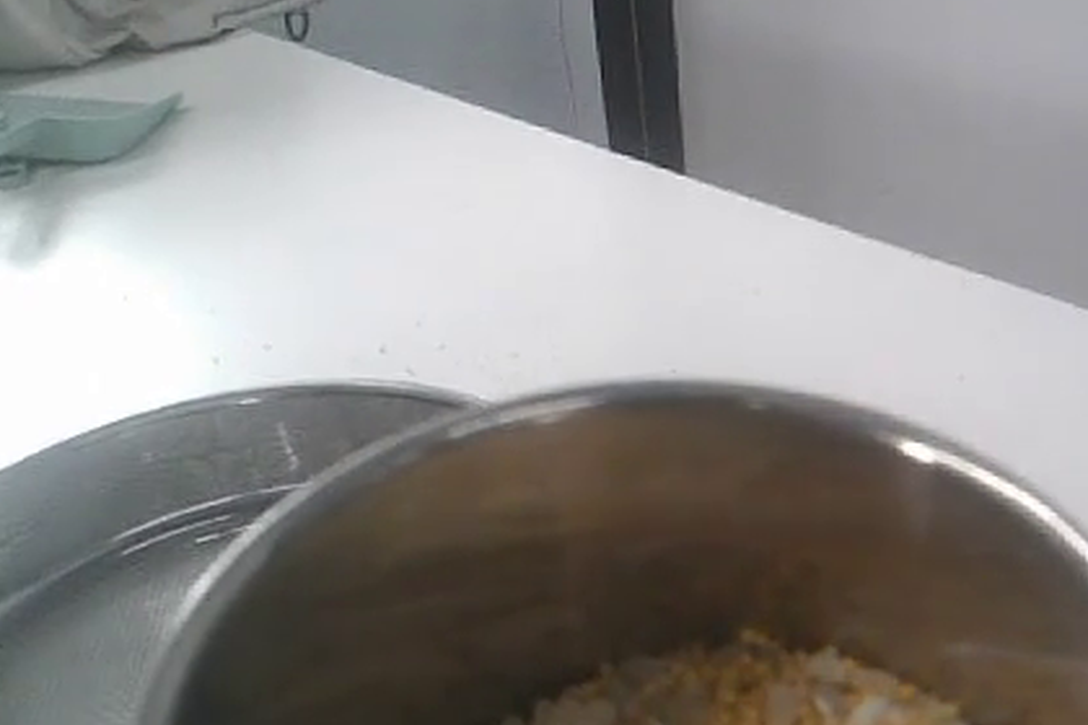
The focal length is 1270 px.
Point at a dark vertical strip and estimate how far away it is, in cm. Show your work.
Position in the image: (643, 86)
Edge pixels: (602, 66), (677, 62)
Size in pixels = √((677 - 602)² + (66 - 62)²) = 75 px
Real size ≈ 7.1 cm
Distance = focal length · real size / size in pixels = 1270 · 7.1 / 75 = 120.2 cm
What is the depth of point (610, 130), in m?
1.240
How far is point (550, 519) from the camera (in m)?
0.113
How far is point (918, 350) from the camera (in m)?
0.524
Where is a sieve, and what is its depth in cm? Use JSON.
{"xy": [16, 617], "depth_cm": 40.5}
